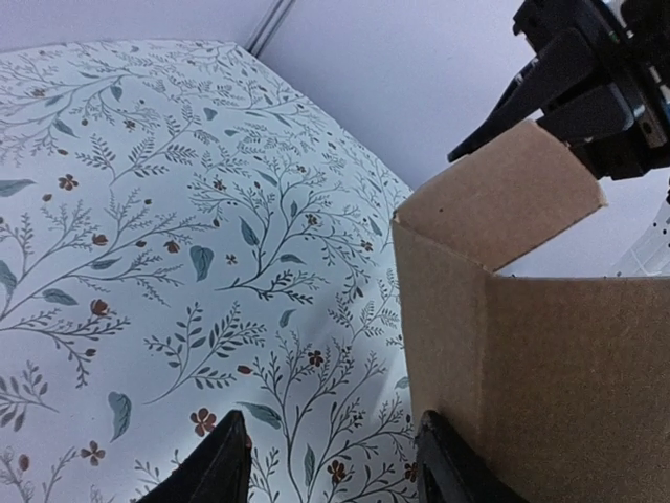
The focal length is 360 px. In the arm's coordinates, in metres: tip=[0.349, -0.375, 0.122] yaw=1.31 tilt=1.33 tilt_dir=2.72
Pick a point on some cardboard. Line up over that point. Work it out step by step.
Cardboard: pixel (548, 371)
Where the gripper would land: (333, 430)
Offset right in the image ~ 0.012 m
Offset up in the image ~ -0.006 m (as if seen from straight overhead; perspective puts the point's pixel above the landing spot)
Image right, in the arm's axes = (cos(yaw), sin(yaw)) = (cos(1.31), sin(1.31)) = (0.258, 0.966)
Image up, in the arm's axes = (-sin(yaw), cos(yaw)) = (-0.966, 0.258)
Move = offset right * image right + offset up * image up = 0.012 * (0.258, 0.966) + (-0.006) * (-0.966, 0.258) = (0.009, 0.010) m
New position = tip + move = (0.349, -0.375) + (0.009, 0.010) = (0.358, -0.365) m
Length of the move = sqrt(0.009**2 + 0.010**2) = 0.013 m
Already lined up (within 0.02 m)? 0.013 < 0.02, so yes
